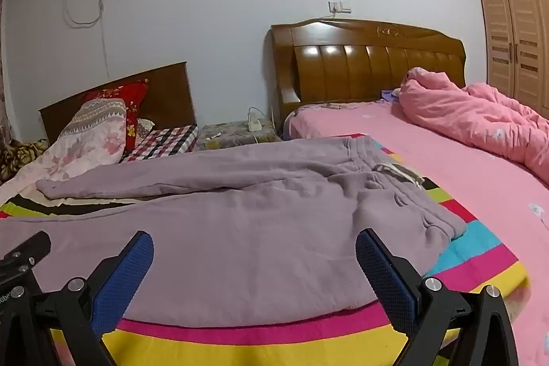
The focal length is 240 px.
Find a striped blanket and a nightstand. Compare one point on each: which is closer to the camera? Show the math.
Striped blanket: pixel (312, 361), depth ≈ 15.1 cm
Nightstand: pixel (222, 136), depth ≈ 147.4 cm
Depths: 15.1 < 147.4
Answer: striped blanket
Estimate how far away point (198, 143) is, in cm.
142.5
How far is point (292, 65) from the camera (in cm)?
151.5
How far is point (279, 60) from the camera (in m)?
1.516
